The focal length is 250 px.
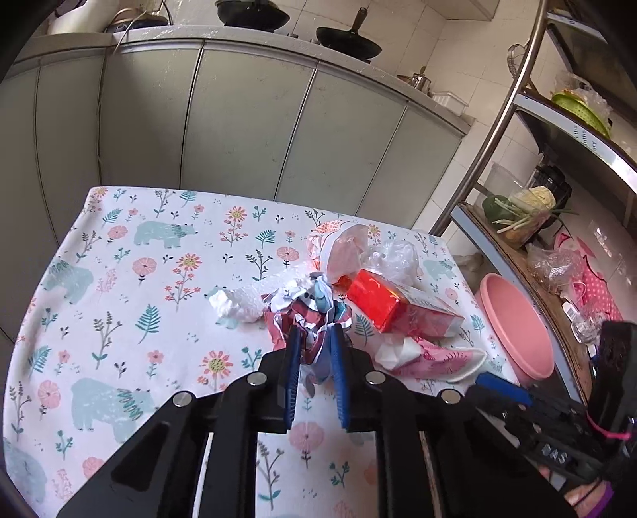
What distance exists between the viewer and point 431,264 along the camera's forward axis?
323 millimetres

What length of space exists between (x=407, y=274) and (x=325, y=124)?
2.612 feet

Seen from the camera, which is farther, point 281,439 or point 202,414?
point 281,439

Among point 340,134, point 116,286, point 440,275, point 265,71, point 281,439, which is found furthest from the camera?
point 340,134

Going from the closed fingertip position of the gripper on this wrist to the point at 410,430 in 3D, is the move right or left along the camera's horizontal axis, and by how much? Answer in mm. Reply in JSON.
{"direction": "right", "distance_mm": 26}

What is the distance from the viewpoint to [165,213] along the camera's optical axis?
0.217 m

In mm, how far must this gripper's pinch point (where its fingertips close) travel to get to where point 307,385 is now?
50

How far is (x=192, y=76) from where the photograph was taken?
529 millimetres

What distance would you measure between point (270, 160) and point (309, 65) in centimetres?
39.1

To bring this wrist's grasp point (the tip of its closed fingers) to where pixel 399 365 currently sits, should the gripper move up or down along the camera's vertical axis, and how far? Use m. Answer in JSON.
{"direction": "down", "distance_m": 0.033}

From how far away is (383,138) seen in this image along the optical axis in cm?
86.7

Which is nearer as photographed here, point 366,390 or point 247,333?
point 366,390

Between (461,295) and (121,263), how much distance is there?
1.283 feet

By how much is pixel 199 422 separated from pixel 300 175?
963 mm

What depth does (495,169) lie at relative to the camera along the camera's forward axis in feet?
1.531

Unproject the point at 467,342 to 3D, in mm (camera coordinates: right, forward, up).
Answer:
(175, 239, -82)

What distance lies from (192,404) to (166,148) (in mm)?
933

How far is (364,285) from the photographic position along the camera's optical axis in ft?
0.523

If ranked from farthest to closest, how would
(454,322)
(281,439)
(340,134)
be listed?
(340,134) → (454,322) → (281,439)

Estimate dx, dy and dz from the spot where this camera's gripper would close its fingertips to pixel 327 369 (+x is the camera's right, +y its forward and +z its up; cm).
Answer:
(0.6, 0.4, -2.2)

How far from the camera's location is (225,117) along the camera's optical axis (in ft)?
2.221

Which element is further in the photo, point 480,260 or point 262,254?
point 480,260

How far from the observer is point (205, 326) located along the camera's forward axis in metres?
0.158

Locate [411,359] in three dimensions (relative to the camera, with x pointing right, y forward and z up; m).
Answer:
(0.066, 0.155, -0.062)

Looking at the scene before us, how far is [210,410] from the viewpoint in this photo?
68mm

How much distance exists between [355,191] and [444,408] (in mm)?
1062

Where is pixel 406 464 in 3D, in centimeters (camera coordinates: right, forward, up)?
(2.1, 4.2, -4.6)
